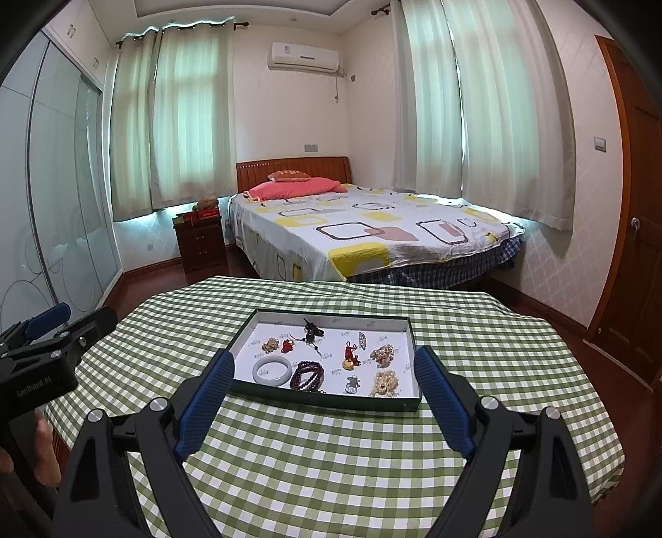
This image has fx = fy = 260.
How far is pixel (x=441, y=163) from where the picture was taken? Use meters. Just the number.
1.67
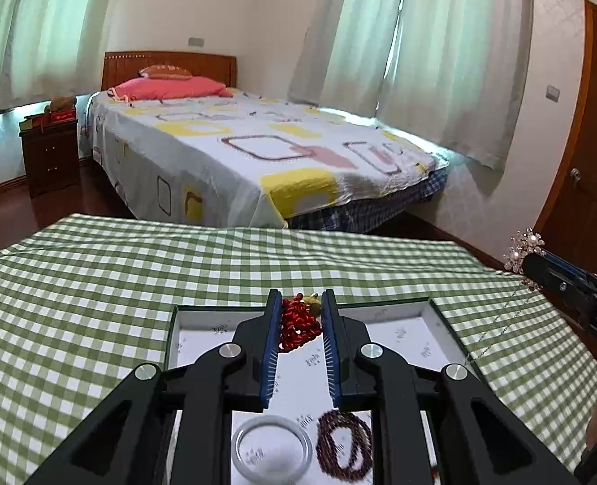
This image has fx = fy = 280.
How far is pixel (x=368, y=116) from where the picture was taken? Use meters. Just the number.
1.71
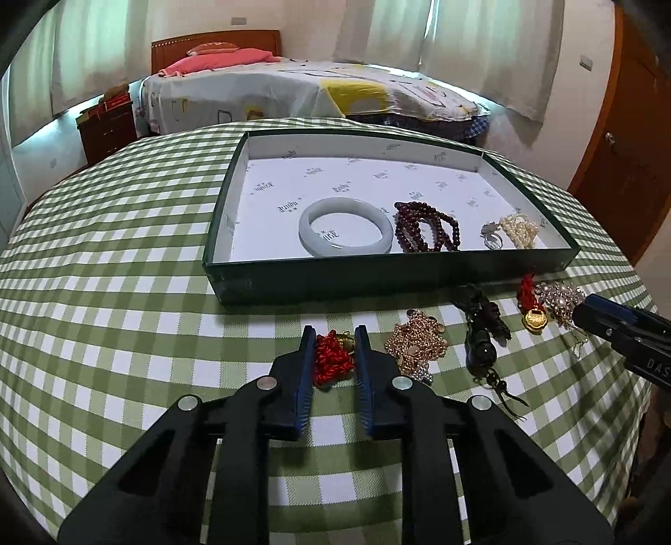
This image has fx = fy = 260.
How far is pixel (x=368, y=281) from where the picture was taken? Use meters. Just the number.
0.14
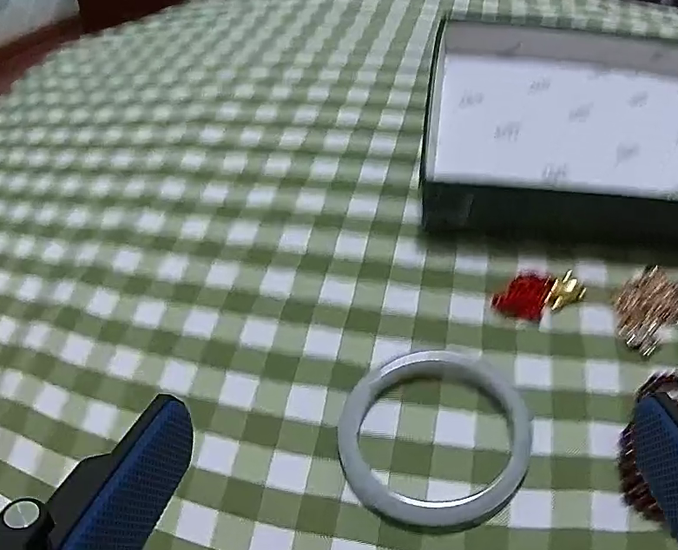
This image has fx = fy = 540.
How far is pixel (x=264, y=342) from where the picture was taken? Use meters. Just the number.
0.23
